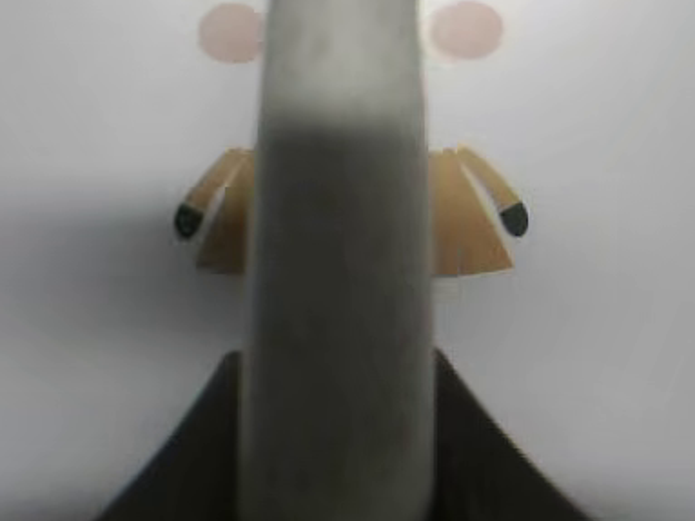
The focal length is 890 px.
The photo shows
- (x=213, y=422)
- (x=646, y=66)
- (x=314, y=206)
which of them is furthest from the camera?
(x=646, y=66)

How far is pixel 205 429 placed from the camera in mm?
97

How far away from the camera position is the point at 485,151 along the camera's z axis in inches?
6.47

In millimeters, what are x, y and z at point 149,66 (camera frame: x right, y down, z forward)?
(-36, -36, 162)

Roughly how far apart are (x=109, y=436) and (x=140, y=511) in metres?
0.10

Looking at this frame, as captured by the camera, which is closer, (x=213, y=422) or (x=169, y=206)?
(x=213, y=422)

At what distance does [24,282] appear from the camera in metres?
0.17

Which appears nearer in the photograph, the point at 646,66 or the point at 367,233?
the point at 367,233

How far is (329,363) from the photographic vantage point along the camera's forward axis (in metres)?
0.08

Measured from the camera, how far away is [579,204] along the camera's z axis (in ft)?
0.55

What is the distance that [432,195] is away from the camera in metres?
0.16

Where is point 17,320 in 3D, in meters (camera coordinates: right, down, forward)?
(-0.064, 0.012, 0.173)

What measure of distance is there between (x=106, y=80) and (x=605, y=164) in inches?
3.66

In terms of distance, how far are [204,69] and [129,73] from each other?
1.4cm

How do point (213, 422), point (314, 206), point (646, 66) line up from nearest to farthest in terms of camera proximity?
point (314, 206) < point (213, 422) < point (646, 66)

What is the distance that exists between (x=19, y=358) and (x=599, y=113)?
120 millimetres

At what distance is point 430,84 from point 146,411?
8.4 centimetres

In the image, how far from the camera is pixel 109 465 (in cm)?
17.9

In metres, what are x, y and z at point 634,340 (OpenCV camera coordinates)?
(0.055, 0.015, 0.171)

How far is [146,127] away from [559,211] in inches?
3.09

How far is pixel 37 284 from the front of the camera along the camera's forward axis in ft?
0.56

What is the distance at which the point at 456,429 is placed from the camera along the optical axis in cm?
9.6

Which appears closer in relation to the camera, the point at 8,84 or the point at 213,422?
the point at 213,422
